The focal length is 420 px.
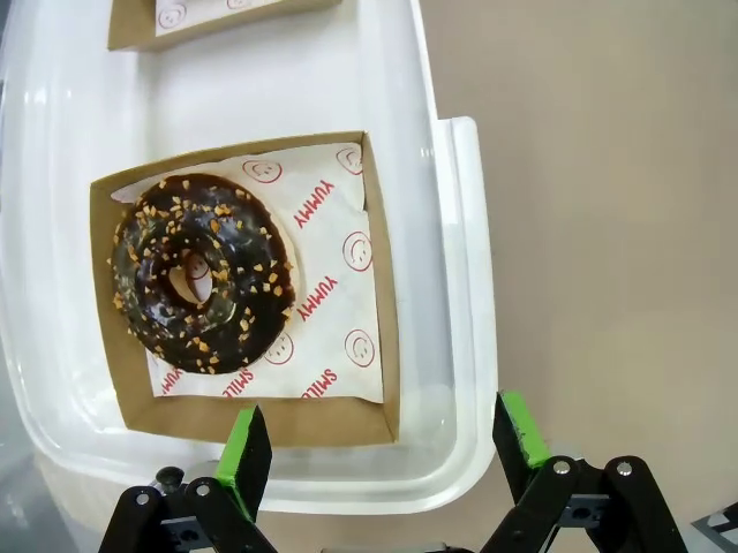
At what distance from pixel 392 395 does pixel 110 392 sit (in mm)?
174

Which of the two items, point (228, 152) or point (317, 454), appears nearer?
point (228, 152)

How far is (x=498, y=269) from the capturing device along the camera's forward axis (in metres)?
0.19

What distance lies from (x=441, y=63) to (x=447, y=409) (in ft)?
0.55

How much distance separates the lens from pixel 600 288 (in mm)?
186

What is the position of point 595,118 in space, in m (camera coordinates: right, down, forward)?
(0.114, -0.083, 0.177)

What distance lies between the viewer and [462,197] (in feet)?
0.54

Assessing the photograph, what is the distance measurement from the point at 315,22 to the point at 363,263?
0.12 m

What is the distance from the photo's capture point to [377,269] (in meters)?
0.18

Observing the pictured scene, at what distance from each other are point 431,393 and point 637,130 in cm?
17.2

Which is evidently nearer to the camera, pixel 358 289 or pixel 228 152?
pixel 228 152

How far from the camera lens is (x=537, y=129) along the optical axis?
18.1 cm

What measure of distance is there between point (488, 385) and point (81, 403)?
0.25m

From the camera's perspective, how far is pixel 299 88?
18.2 centimetres

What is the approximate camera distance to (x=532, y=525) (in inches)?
2.89

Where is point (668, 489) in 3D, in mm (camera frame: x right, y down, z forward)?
(193, 134, 195)

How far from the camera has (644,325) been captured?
0.611ft

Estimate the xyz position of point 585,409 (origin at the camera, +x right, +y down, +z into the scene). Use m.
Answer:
(0.115, 0.068, 0.194)

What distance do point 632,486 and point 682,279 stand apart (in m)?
0.15

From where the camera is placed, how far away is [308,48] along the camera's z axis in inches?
7.07
